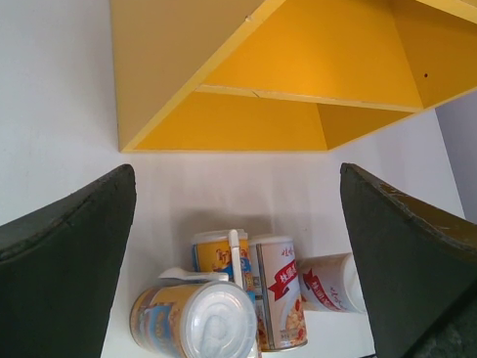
Question: How far is the white-red can at (281, 326) from the end of the gripper fingers in cm? Roughly is fine. Spell it out.
Answer: thirty-four centimetres

